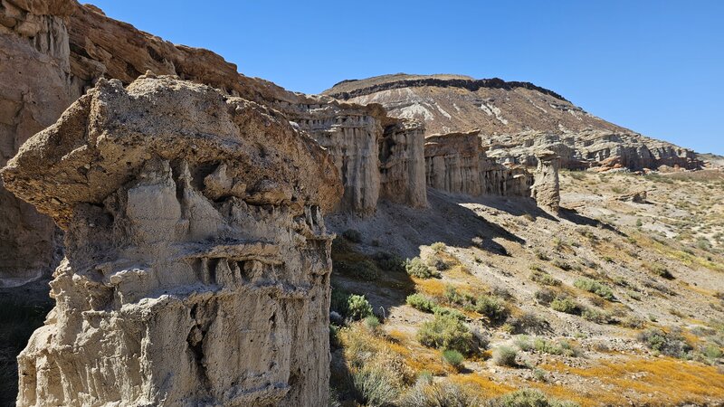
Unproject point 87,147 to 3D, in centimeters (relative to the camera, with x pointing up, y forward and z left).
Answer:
(44, 337, 216)

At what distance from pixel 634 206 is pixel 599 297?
111 ft

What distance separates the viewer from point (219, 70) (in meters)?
17.7

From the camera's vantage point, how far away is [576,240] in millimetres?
28625

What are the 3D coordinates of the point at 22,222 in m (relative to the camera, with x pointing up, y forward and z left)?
(-0.39, 9.06, 7.19)

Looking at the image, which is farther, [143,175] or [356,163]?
[356,163]

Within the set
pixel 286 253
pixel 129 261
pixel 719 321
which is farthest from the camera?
pixel 719 321

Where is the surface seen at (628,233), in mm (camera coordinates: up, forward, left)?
(-2363, 33375, -20776)

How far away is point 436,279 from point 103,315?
52.3 ft

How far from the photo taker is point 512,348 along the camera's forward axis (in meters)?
11.6

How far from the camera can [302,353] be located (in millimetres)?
4523

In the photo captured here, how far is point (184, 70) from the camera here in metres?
17.1

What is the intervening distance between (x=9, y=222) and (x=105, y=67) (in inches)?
237

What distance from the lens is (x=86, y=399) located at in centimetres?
339

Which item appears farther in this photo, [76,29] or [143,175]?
[76,29]

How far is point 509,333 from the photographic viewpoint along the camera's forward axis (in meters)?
13.5

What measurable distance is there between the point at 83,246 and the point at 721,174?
8437 cm

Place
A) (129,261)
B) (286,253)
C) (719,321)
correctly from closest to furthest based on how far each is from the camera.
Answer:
1. (129,261)
2. (286,253)
3. (719,321)

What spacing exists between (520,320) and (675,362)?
14.1 ft

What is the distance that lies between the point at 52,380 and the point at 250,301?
1751 millimetres

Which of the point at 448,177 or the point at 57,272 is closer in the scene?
the point at 57,272

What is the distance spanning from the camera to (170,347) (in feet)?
10.5

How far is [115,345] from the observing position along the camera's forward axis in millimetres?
3244
